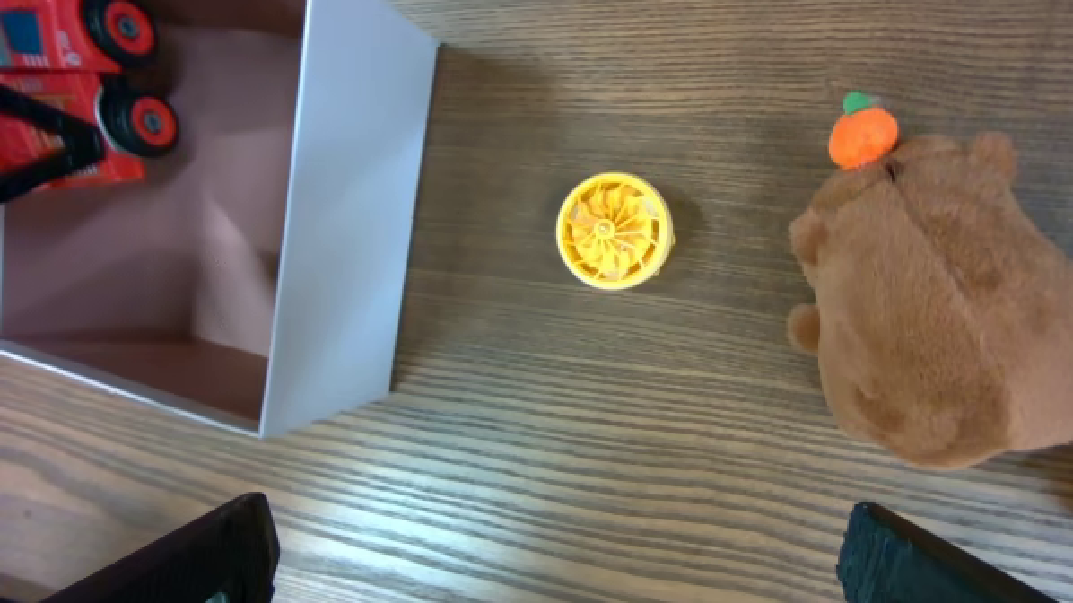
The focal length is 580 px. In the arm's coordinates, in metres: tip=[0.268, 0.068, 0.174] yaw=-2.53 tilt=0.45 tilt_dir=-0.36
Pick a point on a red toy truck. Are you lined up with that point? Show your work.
Red toy truck: pixel (85, 124)
Where the gripper would land: (674, 361)
Error right in the picture ≈ -0.275 m
Error up in the picture ≈ 0.112 m
Picture right, in the arm's axes = (cos(yaw), sin(yaw)) = (cos(-2.53), sin(-2.53)) = (-0.819, -0.574)
Picture up, in the arm's axes = (-sin(yaw), cos(yaw)) = (0.574, -0.819)
Move = error right × picture right + error up × picture up = -0.275 × (-0.819, -0.574) + 0.112 × (0.574, -0.819) = (0.290, 0.066) m
Target = tip + move = (0.268, 0.068) + (0.290, 0.066) = (0.558, 0.134) m
Distance to move = √(0.290² + 0.066²) = 0.297 m
Lined up (within 0.02 m)? 0.297 ≥ 0.02, so no
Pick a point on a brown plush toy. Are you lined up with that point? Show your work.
Brown plush toy: pixel (955, 329)
Where the gripper would land: (674, 361)
Error right in the picture ≈ 0.086 m
Error up in the picture ≈ 0.027 m
Picture right, in the arm's axes = (cos(yaw), sin(yaw)) = (cos(-2.53), sin(-2.53)) = (-0.819, -0.574)
Picture up, in the arm's axes = (-sin(yaw), cos(yaw)) = (0.574, -0.819)
Move = error right × picture right + error up × picture up = 0.086 × (-0.819, -0.574) + 0.027 × (0.574, -0.819) = (-0.055, -0.071) m
Target = tip + move = (0.268, 0.068) + (-0.055, -0.071) = (0.213, -0.003) m
Distance to move = √((-0.055)² + (-0.071)²) = 0.090 m
Lined up (within 0.02 m)? 0.090 ≥ 0.02, so no
